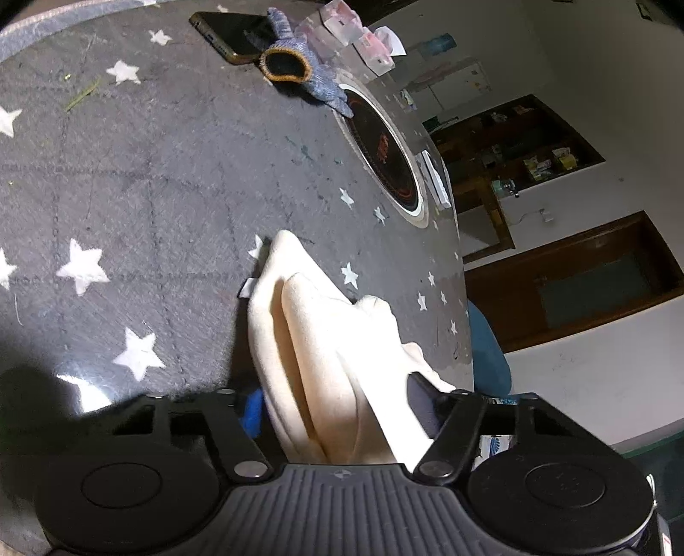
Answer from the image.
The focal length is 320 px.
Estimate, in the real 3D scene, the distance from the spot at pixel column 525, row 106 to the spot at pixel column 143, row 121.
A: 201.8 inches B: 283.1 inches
A
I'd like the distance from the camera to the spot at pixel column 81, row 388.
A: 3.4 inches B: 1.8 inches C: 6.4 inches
A
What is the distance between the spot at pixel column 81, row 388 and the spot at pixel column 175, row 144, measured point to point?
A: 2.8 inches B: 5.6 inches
B
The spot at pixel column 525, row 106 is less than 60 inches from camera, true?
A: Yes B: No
B
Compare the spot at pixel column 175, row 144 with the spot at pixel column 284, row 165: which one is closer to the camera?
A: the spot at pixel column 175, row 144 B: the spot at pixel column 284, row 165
A
